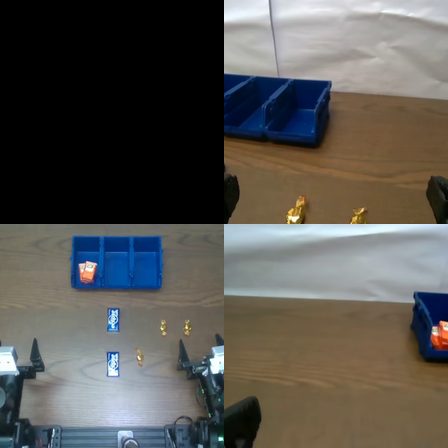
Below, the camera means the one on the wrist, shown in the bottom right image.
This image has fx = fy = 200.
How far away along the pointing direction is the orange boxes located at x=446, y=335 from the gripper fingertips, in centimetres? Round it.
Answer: 27 centimeters
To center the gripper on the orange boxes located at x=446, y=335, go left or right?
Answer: right
